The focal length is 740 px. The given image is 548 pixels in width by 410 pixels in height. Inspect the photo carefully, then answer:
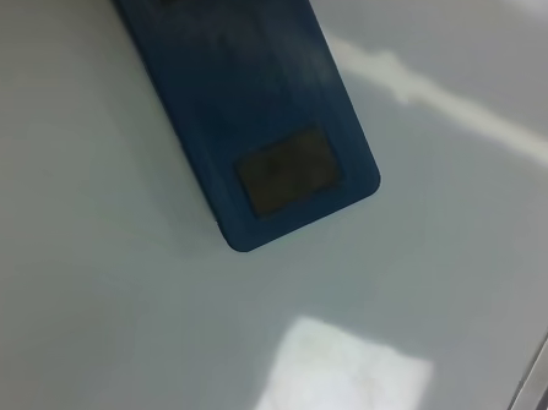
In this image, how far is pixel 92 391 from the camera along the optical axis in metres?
0.255

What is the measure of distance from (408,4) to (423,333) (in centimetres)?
11.6

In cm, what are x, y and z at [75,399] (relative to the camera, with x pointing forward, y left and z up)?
(25.4, 6.9, -6.8)

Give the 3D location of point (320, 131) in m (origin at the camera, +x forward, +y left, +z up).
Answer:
(0.228, -0.014, 0.023)

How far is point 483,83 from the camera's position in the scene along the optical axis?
259 mm

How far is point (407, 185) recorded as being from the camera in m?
0.261

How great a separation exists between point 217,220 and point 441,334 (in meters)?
0.098

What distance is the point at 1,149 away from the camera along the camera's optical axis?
0.783 ft

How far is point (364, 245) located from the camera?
10.29 inches

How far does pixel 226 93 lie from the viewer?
222mm

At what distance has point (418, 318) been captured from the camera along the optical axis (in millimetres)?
268

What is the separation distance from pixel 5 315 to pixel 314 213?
11.0cm

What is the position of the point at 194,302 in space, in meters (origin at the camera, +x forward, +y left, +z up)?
(0.256, 0.028, -0.034)

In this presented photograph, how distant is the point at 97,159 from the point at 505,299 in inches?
6.03

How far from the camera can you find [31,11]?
234mm

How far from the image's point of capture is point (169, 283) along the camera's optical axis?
253mm

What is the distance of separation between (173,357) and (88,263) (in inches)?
1.75
